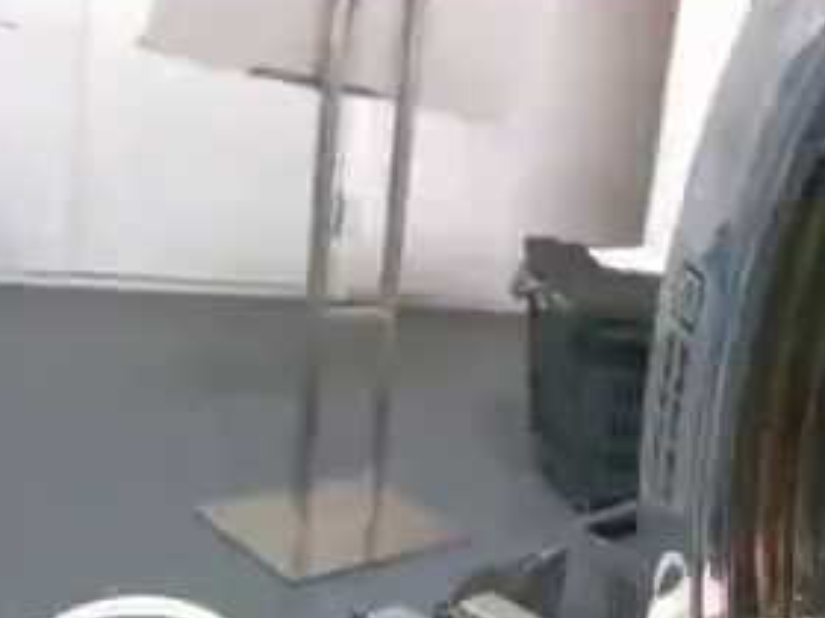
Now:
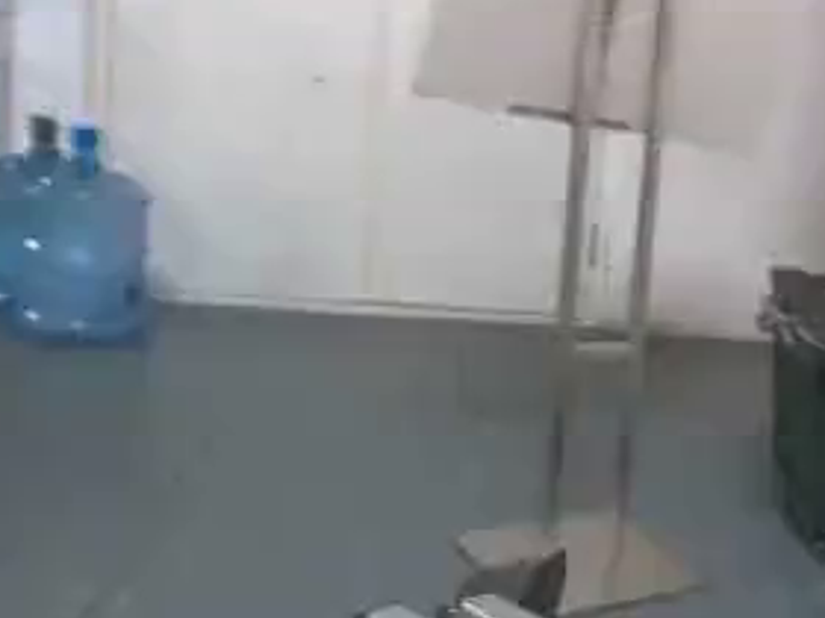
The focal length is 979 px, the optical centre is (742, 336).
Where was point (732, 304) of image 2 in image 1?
[484, 273]
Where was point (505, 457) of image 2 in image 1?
[249, 430]
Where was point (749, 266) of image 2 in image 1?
[502, 236]
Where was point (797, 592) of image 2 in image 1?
[559, 541]
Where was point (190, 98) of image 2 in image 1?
out of view
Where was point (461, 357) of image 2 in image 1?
[192, 331]
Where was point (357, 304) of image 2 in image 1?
[65, 276]
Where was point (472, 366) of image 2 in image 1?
[206, 340]
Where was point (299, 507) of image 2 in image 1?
[13, 489]
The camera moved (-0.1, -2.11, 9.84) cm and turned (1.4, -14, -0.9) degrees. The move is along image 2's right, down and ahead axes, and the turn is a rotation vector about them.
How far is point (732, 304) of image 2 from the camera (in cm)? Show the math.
In image 1: (484, 273)
Lens distortion: small
With the camera's turn undone = (484, 273) rotated by (-1.4, 14, 0.9) degrees = (730, 297)
Shift in y = 297 - 304 = -7 px, too small to triangulate
Depth by eye ≈ 304.3 cm
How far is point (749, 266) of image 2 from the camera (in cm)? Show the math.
In image 1: (502, 236)
Lens distortion: small
With the camera's turn undone = (502, 236) rotated by (-1.4, 14, 0.9) degrees = (747, 261)
Shift in y = 261 - 266 = -5 px, too small to triangulate
Depth by eye ≈ 303.4 cm
